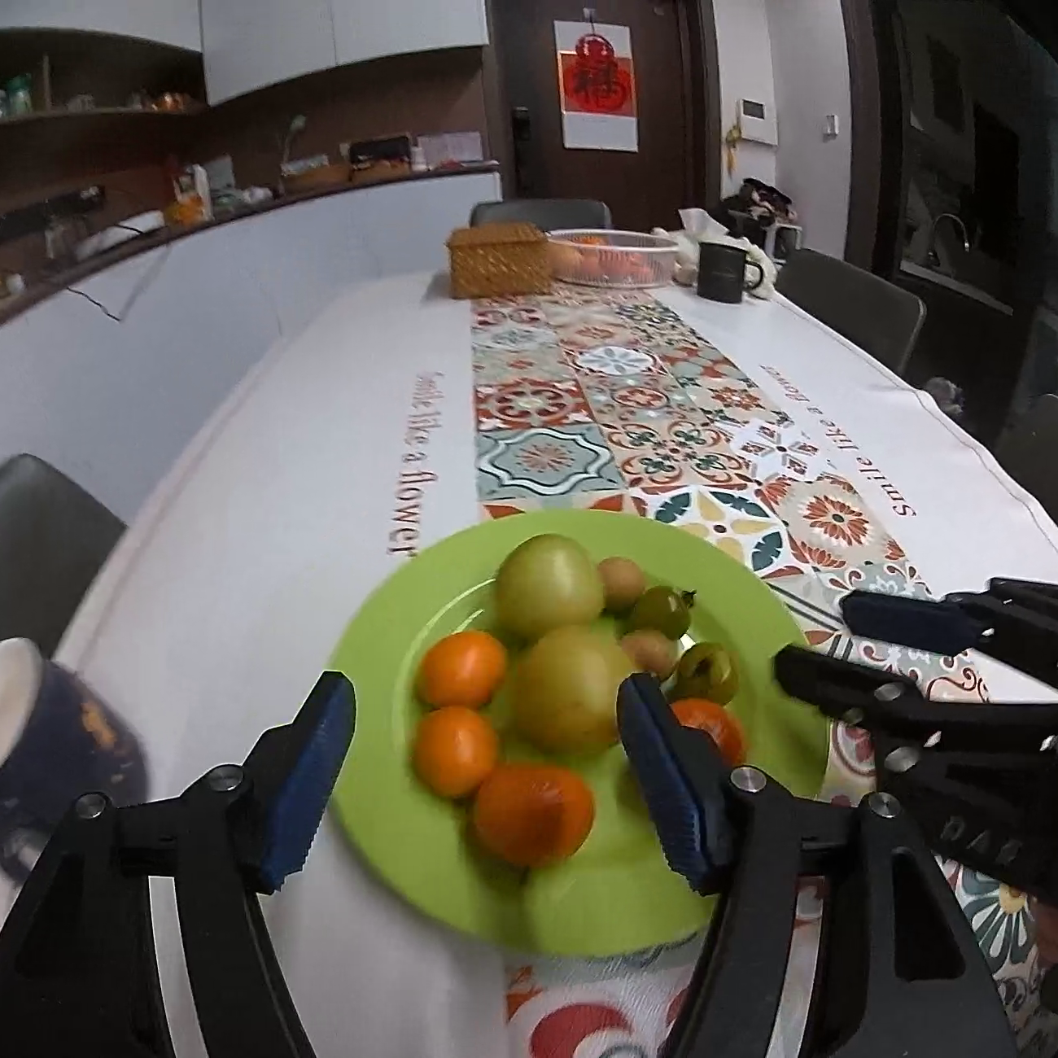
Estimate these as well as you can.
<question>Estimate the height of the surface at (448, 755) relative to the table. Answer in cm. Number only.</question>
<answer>3</answer>
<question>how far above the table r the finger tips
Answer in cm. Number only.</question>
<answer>8</answer>
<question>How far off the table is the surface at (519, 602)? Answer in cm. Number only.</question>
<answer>4</answer>
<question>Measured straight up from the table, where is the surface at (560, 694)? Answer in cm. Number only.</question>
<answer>4</answer>
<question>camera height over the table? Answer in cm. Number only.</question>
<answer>20</answer>
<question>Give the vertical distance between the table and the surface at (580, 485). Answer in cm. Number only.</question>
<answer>0</answer>
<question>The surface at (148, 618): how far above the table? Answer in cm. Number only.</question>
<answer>0</answer>
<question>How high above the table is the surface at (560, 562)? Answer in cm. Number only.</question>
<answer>5</answer>
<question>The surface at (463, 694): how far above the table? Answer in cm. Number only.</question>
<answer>3</answer>
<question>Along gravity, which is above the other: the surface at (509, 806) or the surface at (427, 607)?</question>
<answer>surface at (509, 806)</answer>
